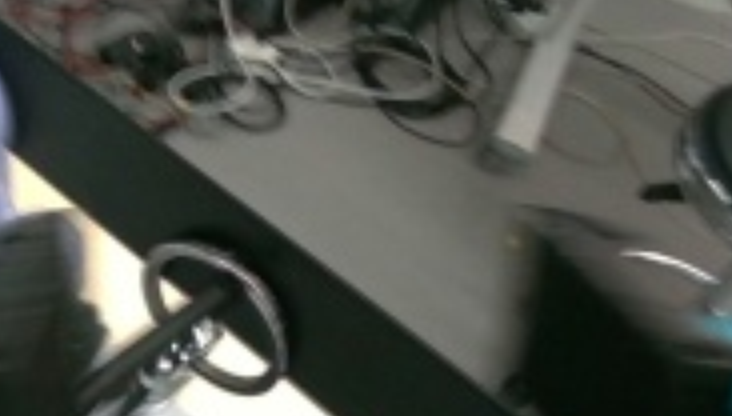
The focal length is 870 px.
Query: which one closer to camera, the surface at x=266, y=46 or the crossbar at x=222, y=234? Answer in JSON.
Result: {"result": "crossbar at x=222, y=234"}
Query: For the log: distance between the crossbar at x=222, y=234 and the surface at x=630, y=294 (millimetres)? Answer in JSON.
Result: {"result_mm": 69}
Query: From the camera's point of view, is the surface at x=214, y=410 more than 100 mm away? Answer in JSON.
Result: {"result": true}
Query: Estimate how far from the lens the surface at x=630, y=294 is. Answer in millimetres. Answer in JSON.
Result: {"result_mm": 83}
